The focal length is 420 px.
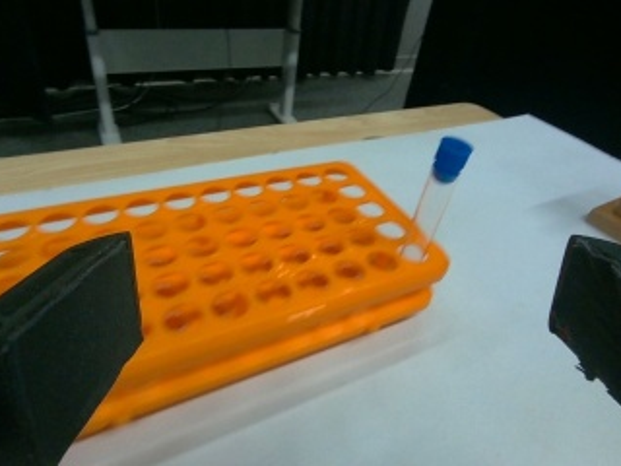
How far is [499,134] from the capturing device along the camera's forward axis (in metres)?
0.532

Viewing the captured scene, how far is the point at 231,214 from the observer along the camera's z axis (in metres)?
0.257

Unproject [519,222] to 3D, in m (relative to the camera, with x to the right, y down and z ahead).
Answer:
(0.187, -0.010, 0.379)

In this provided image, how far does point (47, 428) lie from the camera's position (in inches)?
2.35

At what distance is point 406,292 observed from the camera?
24.0cm

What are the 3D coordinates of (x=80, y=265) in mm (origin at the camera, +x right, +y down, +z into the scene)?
(-38, 5, 69)

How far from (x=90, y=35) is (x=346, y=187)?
4.741 feet

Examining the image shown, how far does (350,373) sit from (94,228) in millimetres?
163

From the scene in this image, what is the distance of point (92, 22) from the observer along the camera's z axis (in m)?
1.347

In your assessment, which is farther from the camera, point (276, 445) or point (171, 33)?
point (171, 33)

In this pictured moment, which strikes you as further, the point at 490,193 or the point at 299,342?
the point at 490,193

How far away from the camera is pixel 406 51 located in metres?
2.659

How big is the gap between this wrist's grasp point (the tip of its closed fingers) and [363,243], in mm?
148

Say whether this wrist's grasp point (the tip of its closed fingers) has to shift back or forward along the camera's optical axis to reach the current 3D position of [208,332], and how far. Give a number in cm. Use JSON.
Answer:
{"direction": "forward", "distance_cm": 7.3}

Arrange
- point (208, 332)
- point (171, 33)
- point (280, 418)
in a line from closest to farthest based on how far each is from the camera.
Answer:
1. point (208, 332)
2. point (280, 418)
3. point (171, 33)

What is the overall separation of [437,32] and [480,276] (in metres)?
1.328

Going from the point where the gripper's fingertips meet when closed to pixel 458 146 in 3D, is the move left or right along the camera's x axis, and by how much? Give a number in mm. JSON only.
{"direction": "right", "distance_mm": 65}

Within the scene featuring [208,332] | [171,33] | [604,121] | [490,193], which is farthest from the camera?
[171,33]

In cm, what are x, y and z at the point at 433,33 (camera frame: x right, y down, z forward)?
(41.5, -67.0, 142.0)

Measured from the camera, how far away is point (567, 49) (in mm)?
1047

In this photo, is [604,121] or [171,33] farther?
[171,33]

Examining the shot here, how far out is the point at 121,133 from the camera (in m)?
1.663

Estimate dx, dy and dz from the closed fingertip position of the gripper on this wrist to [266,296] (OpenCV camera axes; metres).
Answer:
(-0.030, 0.024, 0.097)

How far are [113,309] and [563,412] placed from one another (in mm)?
251

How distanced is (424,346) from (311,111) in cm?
192.3

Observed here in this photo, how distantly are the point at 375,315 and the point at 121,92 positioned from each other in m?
2.041

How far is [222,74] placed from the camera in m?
2.152
